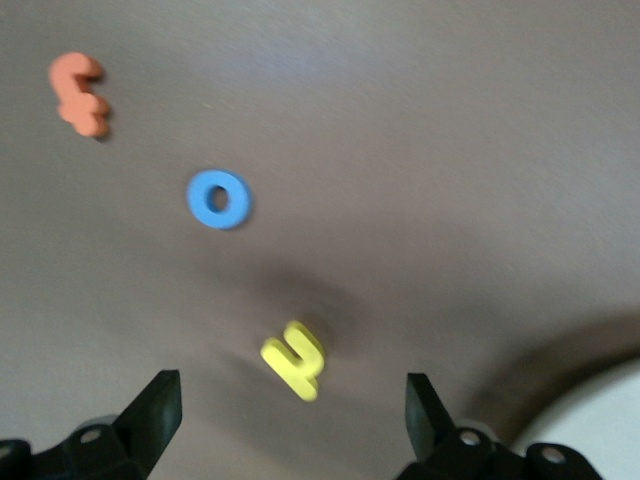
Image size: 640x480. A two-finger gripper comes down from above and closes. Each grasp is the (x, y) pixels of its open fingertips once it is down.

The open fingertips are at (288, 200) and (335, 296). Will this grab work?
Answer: No

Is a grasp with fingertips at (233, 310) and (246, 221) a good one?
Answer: No

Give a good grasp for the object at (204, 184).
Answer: [[199, 145], [245, 247]]

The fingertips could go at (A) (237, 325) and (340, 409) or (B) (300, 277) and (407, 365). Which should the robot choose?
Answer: A

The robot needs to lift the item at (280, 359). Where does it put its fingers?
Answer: [[266, 384], [338, 332]]

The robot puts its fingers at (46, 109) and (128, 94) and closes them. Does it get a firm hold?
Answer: Yes

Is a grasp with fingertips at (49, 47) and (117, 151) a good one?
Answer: Yes

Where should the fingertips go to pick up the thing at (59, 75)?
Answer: [[43, 104], [129, 92]]

